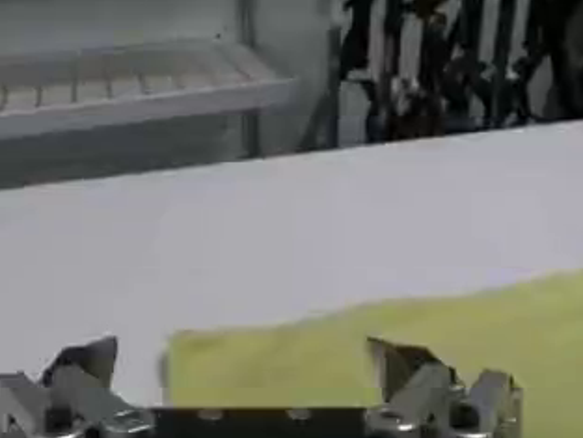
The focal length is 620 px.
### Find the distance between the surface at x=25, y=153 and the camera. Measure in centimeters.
It's roughly 124.0cm from the lens.

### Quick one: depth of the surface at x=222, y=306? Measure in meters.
Roughly 0.352m.

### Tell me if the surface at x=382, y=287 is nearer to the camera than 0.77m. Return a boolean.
true

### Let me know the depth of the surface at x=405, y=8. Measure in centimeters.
112.3cm from the camera.

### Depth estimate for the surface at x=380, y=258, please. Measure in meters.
Approximately 0.403m.

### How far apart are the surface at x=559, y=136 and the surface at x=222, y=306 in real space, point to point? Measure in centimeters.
Roughly 39.7cm.

